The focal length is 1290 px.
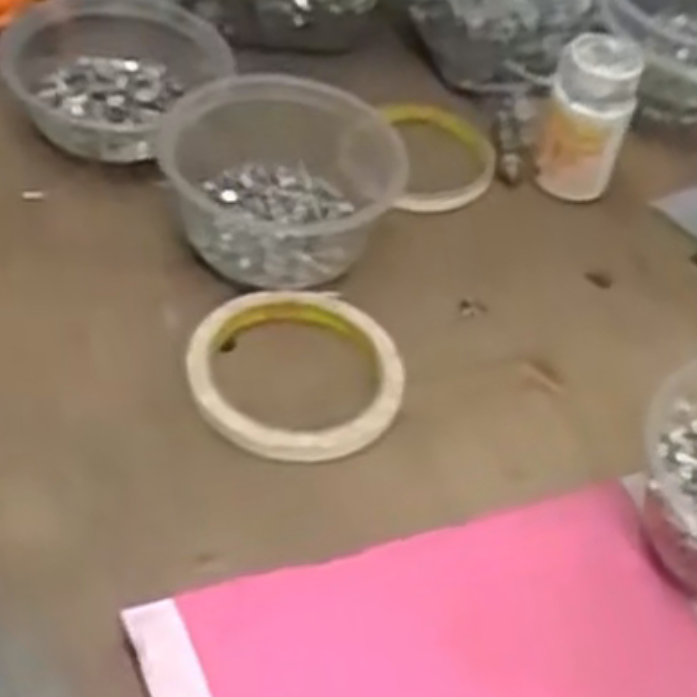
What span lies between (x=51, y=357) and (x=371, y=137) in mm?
209

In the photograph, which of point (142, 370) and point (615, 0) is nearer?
point (142, 370)

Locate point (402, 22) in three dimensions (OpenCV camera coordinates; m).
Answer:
(0.032, -0.193, 0.767)

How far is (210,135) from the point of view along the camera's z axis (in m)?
0.673

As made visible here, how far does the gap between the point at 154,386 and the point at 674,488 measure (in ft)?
0.770

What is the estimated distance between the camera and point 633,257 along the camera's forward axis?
688 mm

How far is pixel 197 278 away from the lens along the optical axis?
63.2 centimetres

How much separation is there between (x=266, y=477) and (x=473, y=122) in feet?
0.973

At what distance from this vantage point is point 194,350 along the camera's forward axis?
1.915 ft

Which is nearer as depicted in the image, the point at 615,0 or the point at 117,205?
the point at 117,205

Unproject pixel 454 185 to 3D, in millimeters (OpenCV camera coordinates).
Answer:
(58, -89, 706)

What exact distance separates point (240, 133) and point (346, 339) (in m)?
0.131

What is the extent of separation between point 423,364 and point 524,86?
213mm

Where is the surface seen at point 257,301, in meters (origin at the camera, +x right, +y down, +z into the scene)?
(-0.044, -0.022, 0.624)

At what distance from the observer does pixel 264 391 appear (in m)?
0.584

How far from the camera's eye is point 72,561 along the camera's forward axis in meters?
0.528

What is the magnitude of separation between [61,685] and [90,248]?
0.807 feet

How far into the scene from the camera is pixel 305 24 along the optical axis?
0.756 m

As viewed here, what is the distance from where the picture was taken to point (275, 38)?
2.508ft

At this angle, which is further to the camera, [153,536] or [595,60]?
[595,60]

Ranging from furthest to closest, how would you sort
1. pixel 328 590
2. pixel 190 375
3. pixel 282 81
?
pixel 282 81, pixel 190 375, pixel 328 590

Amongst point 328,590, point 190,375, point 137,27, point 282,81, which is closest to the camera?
point 328,590

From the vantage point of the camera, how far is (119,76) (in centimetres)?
70.4
